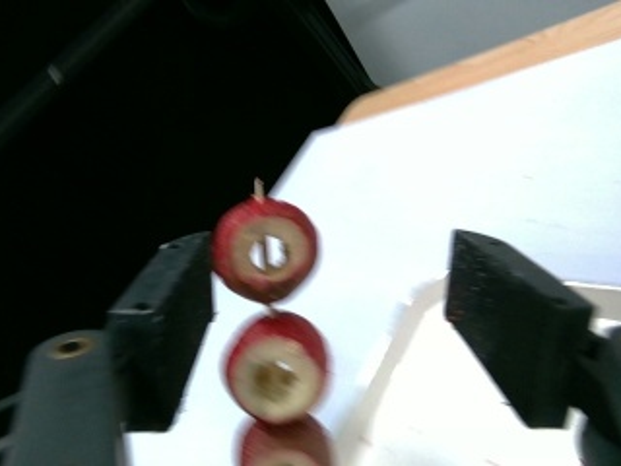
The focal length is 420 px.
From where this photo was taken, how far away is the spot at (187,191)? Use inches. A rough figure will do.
Its depth is about 49 inches.
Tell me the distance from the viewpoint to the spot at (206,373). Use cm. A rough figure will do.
I'd estimate 41 centimeters.
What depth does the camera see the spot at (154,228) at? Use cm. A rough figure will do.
Somewhere near 119 centimeters.
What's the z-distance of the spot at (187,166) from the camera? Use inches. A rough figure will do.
49 inches.
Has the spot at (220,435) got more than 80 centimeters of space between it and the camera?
No.
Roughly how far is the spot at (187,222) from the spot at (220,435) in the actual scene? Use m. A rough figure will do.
Approximately 0.98 meters.
